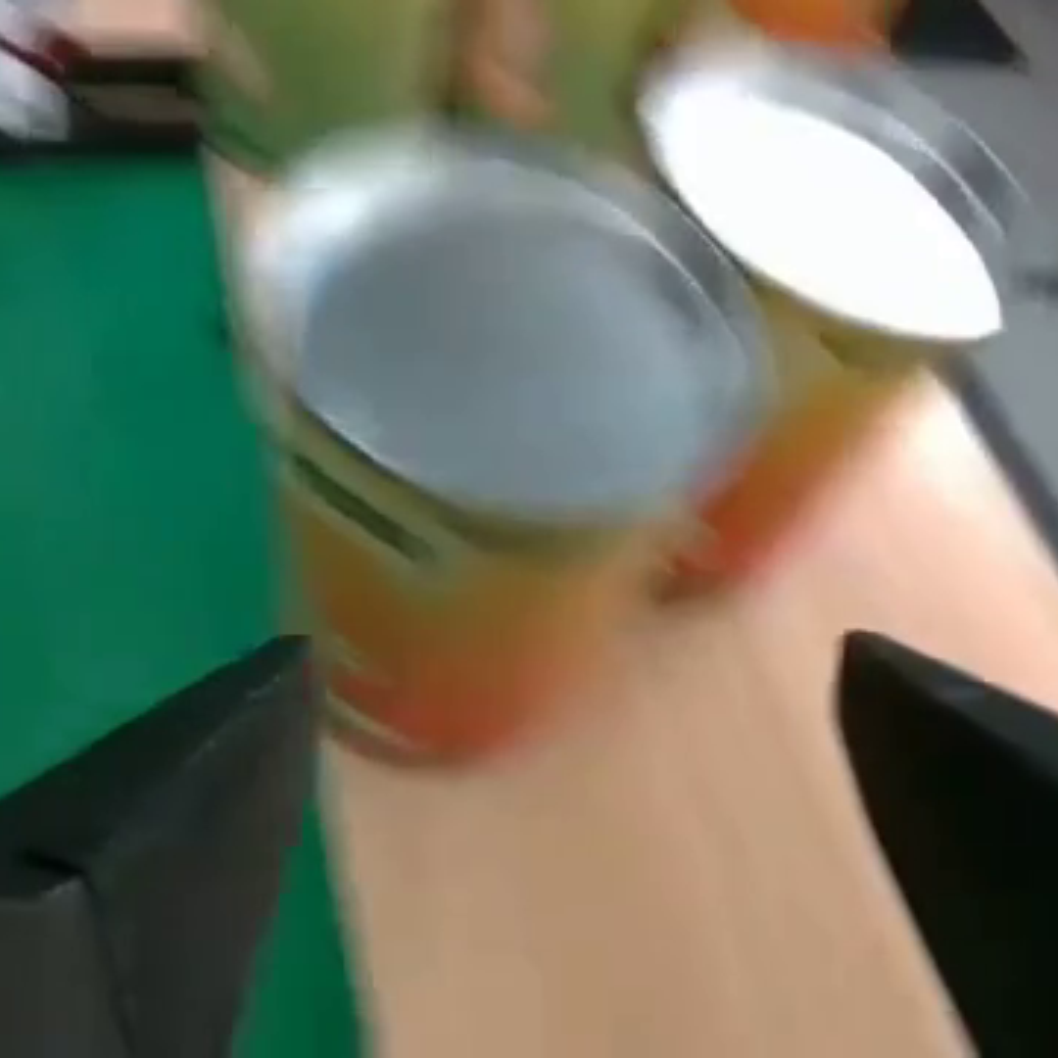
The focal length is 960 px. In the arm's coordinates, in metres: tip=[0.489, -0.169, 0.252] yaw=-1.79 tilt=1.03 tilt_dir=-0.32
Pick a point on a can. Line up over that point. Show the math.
Can: pixel (504, 321)
Spot straight below the gripper: (480, 911)
Error right in the image ≈ -0.013 m (measured in the arm's xy plane; from this camera angle, the point appears right of the landing spot)
Error up in the image ≈ 0.052 m
Image right, in the arm's axes = (cos(yaw), sin(yaw)) = (cos(-1.79), sin(-1.79)) = (-0.217, -0.976)
Image up, in the arm's axes = (-sin(yaw), cos(yaw)) = (0.976, -0.217)
Move = error right × image right + error up × image up = -0.013 × (-0.217, -0.976) + 0.052 × (0.976, -0.217) = (0.054, 0.001) m
Target = tip + move = (0.489, -0.169) + (0.054, 0.001) = (0.543, -0.168) m
Distance to move = √(0.054² + 0.001²) = 0.054 m
Already lined up (within 0.02 m)? 0.054 ≥ 0.02, so no
